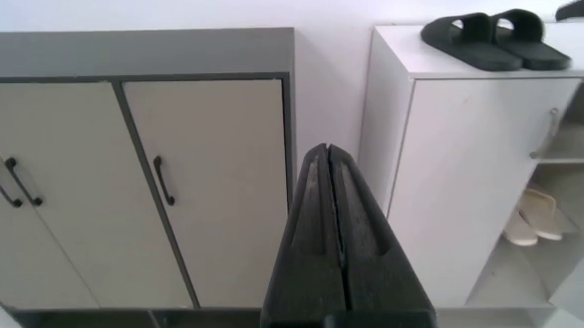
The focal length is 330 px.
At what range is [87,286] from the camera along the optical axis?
2.602 feet

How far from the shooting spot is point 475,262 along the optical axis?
71.7 cm

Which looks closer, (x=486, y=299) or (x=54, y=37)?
(x=54, y=37)

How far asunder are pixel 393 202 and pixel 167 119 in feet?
1.34

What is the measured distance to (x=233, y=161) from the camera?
0.56 m

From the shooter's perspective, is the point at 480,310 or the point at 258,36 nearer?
the point at 258,36

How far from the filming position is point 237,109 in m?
0.50

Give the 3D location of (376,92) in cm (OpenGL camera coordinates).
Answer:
(16.4, 13.9, -65.5)

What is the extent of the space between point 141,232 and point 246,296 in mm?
287

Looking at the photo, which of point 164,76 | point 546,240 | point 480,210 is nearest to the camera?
point 164,76

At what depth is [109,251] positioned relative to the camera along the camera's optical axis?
0.71 metres

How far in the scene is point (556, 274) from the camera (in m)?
0.79

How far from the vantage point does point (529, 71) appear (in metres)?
0.46

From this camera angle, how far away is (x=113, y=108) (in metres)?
0.51

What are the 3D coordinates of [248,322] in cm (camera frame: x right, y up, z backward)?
(-12.2, -43.7, -91.8)

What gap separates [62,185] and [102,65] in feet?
0.79

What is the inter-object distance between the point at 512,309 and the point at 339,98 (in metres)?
0.74

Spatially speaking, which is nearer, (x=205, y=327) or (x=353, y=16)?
(x=353, y=16)

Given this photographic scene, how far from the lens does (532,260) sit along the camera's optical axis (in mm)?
891

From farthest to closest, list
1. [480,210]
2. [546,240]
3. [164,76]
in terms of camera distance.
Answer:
[546,240], [480,210], [164,76]

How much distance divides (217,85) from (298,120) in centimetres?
35.8

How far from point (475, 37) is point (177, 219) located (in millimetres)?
611

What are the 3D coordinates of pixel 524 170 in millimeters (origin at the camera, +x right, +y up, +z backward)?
(394, -10, -561)
